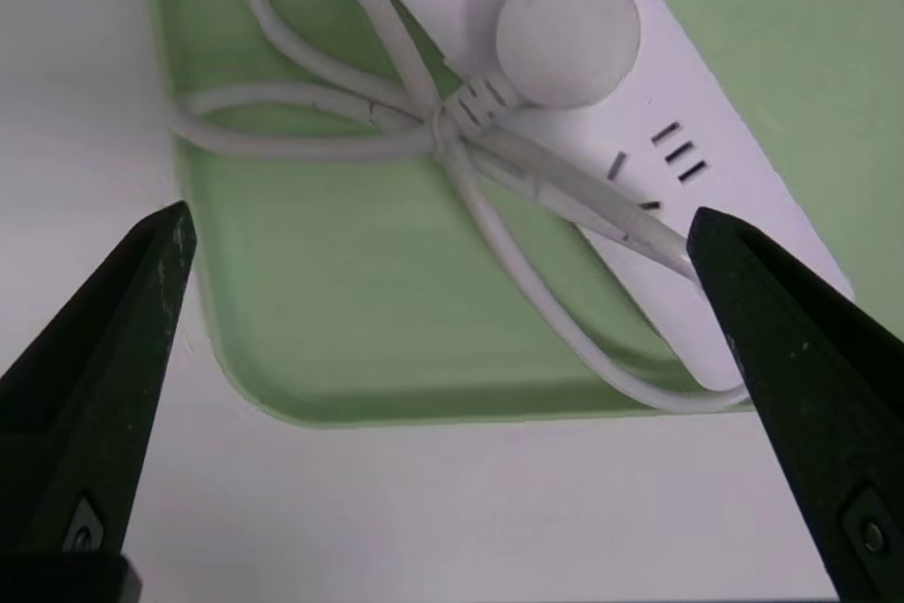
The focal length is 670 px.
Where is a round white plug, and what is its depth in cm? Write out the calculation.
Position in the image: (566, 34)
Endpoints: (494, 41), (640, 33)
Size in the image = sqrt((640 - 494)^2 + (41 - 33)^2) = 146 px
True size: about 3.1 cm
Depth = focal length * true size / size in the image = 670 * 3.1 / 146 = 14.2 cm
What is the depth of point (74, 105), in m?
0.203
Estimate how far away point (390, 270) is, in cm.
21.5
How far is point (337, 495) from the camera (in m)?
0.249
